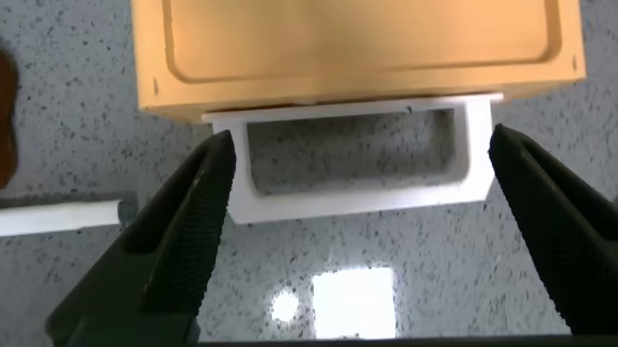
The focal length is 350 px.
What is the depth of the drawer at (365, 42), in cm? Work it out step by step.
Physical size ~ 19.1 cm
Edges: (135, 42), (582, 42)
Size in the image = 582 - 135 = 447 px
Distance = focal length * physical size / size in the image = 350 * 19.1 / 447 = 15.0 cm
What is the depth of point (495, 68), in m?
0.15
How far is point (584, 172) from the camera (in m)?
0.24
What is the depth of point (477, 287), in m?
0.23
